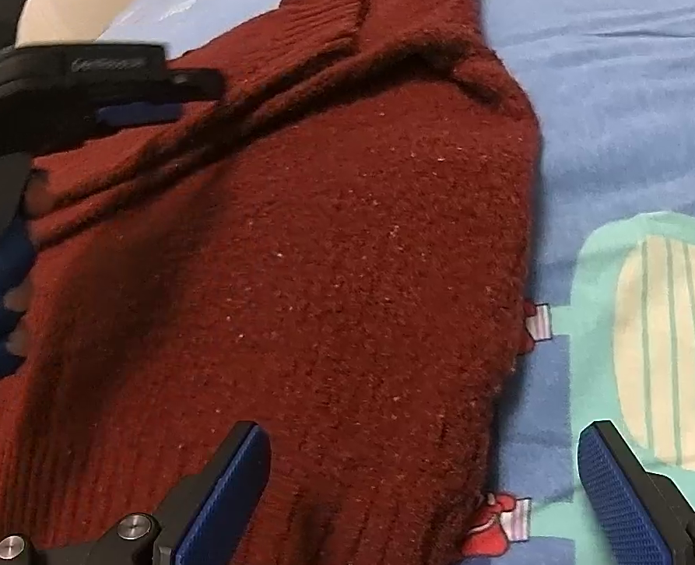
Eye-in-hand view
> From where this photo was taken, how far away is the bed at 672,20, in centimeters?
Approx. 20.8 centimeters
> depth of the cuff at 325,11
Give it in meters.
Approx. 0.289 meters
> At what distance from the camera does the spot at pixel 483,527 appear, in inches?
Approx. 4.7 inches
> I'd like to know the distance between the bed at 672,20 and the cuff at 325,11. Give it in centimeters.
Approx. 22.3 centimeters
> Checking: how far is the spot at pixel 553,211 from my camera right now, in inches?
Approx. 6.4 inches
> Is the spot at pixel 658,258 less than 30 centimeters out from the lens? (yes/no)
Yes
